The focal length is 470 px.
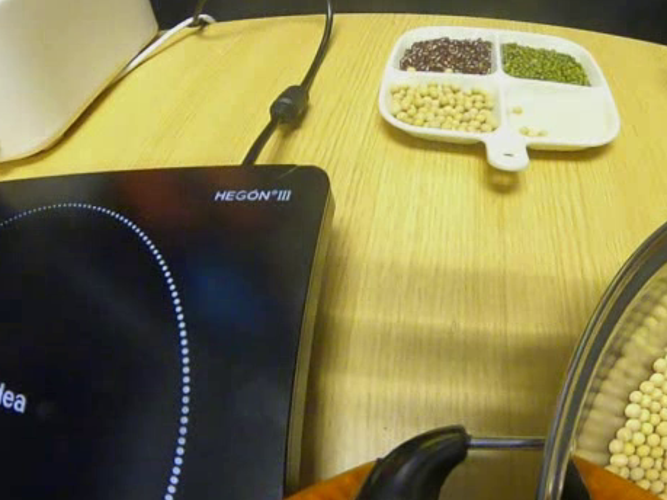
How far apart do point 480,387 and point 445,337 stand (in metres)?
0.029

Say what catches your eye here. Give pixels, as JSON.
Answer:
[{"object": "black induction cooktop", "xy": [66, 367]}, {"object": "white appliance", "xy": [44, 47]}]

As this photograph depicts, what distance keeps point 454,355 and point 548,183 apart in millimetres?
125

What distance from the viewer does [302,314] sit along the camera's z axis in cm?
15.6

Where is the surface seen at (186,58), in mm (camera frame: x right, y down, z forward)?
(-148, -193, 384)

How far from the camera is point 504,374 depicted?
175mm

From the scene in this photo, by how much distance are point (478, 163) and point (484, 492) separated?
0.193 metres

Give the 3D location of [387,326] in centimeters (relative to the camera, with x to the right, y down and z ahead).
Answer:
(2.3, 3.7, 19.8)

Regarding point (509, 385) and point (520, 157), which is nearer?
point (509, 385)

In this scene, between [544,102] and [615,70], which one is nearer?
[544,102]

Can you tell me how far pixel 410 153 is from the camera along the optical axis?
26.1 centimetres

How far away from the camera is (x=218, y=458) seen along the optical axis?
0.124 metres

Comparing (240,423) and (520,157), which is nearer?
(240,423)

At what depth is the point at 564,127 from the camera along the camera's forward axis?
246mm

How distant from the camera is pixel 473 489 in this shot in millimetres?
149

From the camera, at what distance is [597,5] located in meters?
0.386

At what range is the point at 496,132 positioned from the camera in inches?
9.59

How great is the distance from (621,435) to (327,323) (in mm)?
133
